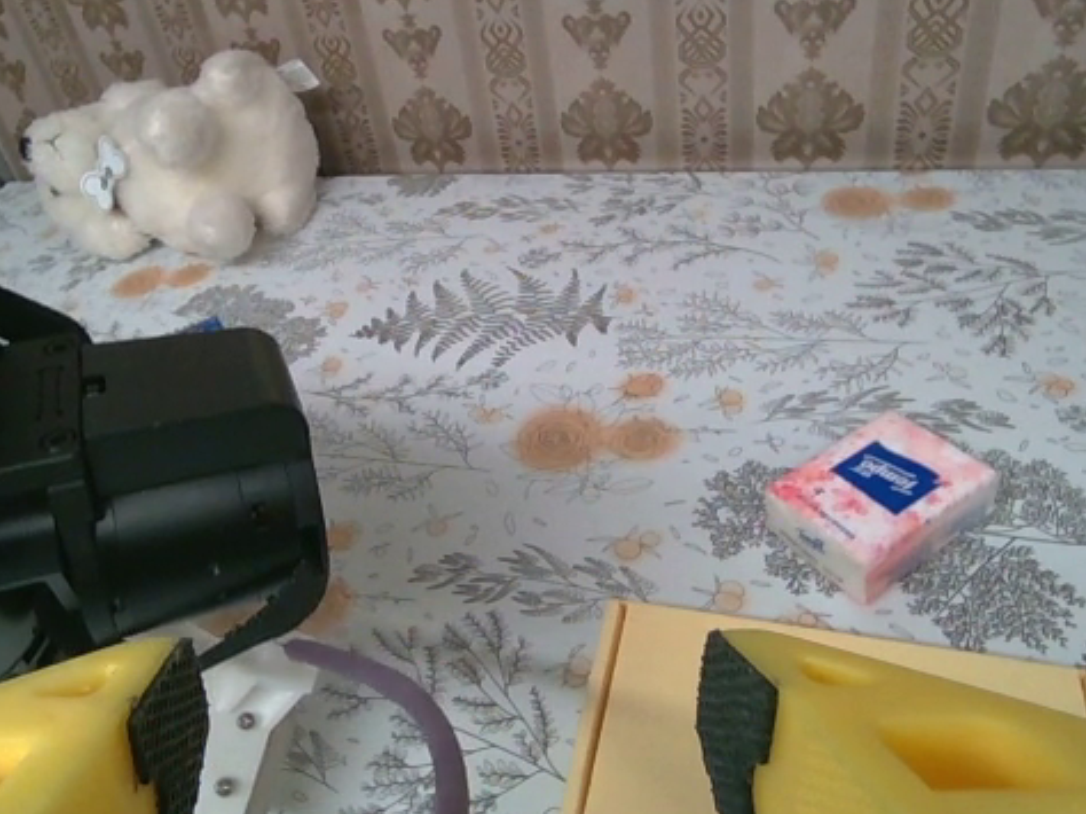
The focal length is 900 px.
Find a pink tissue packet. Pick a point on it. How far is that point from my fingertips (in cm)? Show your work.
Where the fingertips would meet: pixel (453, 675), depth ≈ 9.3 cm
Pink tissue packet: pixel (876, 505), depth ≈ 34.9 cm
Forward = object depth - fingertip depth = 34.9 - 9.3 = 25.6 cm
Right of the fingertips ≈ 16.9 cm
Down from the fingertips ≈ 3.2 cm
Total distance = √(forward² + right² + down²) = √(25.6² + 16.9² + 3.2²) = 30.8 cm
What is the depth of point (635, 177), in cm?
64.2
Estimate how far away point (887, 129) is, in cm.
59.9
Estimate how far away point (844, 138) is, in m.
0.613
